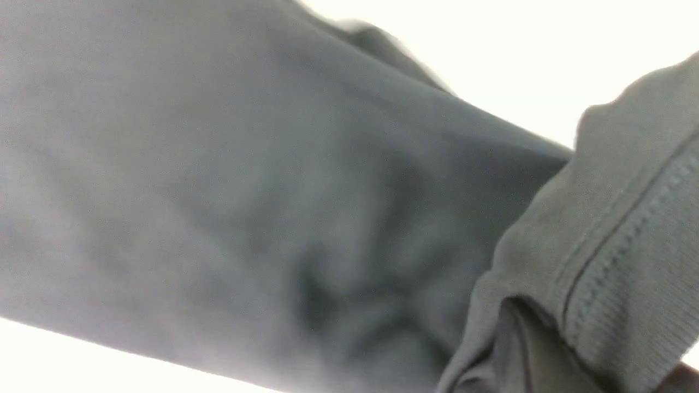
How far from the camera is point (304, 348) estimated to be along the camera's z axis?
0.294 metres

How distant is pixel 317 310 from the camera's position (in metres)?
0.294

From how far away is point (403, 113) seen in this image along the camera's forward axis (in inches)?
11.05

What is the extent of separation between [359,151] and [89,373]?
0.706ft

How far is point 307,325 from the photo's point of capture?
0.963 ft

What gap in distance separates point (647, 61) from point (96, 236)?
324mm

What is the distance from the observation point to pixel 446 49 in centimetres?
27.0

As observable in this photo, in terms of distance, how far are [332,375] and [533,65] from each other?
0.209 m

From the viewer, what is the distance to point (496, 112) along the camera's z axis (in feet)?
0.893

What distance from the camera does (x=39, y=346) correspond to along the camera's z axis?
0.308m

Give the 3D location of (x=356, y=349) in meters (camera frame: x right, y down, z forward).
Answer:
(-0.002, 0.085, 0.291)

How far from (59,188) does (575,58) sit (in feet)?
0.990

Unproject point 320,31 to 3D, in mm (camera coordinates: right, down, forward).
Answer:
(-21, -96, 272)

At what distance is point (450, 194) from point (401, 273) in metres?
0.054

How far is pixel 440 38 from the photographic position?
0.883 feet

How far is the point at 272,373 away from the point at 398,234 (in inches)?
4.43

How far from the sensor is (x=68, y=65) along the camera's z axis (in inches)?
11.18

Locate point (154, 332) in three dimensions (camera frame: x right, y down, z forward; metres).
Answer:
(-0.124, 0.077, 0.300)
